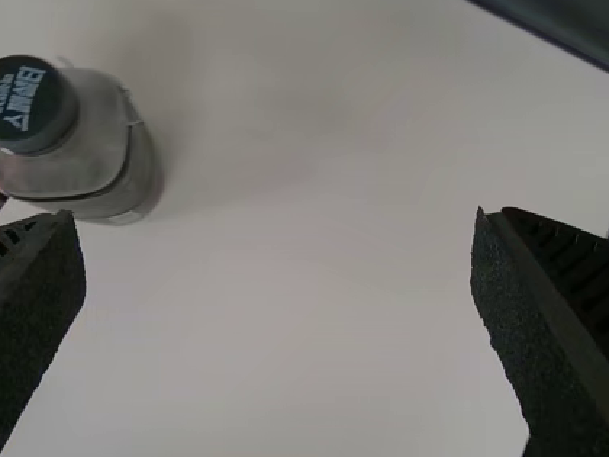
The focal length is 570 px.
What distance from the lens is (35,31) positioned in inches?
15.84

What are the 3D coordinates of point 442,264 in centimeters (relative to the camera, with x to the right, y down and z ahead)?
(9.7, 2.5, 39.9)

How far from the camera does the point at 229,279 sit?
1.275 ft

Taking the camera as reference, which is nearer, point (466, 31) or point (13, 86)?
point (13, 86)

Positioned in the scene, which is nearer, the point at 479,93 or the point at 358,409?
the point at 358,409

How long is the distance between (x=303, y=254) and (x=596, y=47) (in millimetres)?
270

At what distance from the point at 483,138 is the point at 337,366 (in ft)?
0.64

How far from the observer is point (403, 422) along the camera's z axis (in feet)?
1.26

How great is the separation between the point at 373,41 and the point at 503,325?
35.5 centimetres

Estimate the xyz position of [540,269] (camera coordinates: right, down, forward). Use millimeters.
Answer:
(38, 6, 91)

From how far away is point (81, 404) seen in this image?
0.37m

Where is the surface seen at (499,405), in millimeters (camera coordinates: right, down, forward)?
(132, 119, 389)

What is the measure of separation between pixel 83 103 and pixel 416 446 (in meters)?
0.29

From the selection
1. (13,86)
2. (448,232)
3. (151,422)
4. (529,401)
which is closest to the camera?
(529,401)

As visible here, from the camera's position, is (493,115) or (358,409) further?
(493,115)

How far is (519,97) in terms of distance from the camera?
0.42m

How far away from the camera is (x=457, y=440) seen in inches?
15.13

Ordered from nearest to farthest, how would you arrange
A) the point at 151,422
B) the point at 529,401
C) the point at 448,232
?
the point at 529,401 → the point at 151,422 → the point at 448,232

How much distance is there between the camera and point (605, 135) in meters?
0.42

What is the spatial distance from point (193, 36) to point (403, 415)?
0.993ft

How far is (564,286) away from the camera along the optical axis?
87mm

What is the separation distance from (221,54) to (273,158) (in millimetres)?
87

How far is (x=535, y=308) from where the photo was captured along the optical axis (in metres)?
0.09
